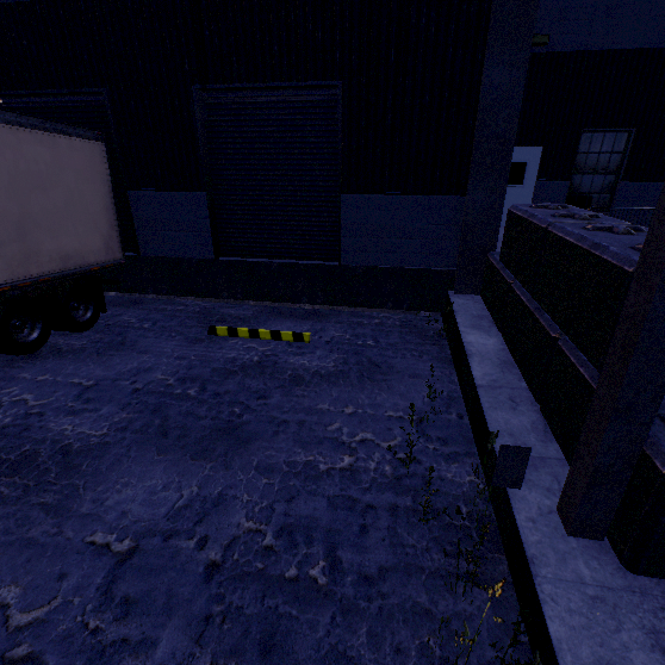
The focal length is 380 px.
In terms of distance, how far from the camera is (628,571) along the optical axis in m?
2.70

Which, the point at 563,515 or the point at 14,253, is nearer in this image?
the point at 563,515

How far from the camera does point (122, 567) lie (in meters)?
3.16

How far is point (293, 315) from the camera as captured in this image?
367 inches

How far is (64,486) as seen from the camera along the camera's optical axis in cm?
399

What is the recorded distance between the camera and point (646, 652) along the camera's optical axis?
227cm

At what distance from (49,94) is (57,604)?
32.6 feet

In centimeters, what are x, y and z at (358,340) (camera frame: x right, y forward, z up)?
(53, 785, -15)

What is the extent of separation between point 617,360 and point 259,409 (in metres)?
4.21

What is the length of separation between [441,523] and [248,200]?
7.45 metres

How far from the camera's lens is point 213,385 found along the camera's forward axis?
602cm

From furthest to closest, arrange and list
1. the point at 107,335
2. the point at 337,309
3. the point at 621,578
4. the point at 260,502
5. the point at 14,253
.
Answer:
the point at 337,309
the point at 107,335
the point at 14,253
the point at 260,502
the point at 621,578

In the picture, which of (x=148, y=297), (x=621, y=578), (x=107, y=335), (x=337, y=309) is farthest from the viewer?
(x=148, y=297)

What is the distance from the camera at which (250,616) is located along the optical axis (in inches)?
111

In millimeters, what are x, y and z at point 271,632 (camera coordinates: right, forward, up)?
(-431, 2713, -2109)

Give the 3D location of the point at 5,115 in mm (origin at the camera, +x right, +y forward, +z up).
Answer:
(-5336, 6221, 3556)

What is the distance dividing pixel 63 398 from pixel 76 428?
38.3 inches

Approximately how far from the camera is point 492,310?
22.3ft

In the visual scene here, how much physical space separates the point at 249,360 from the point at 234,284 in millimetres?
3004

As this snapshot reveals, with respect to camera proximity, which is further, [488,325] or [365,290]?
[365,290]

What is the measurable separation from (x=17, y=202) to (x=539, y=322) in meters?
8.33

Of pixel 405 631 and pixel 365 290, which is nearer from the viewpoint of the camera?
pixel 405 631

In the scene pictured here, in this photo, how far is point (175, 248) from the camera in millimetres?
9106
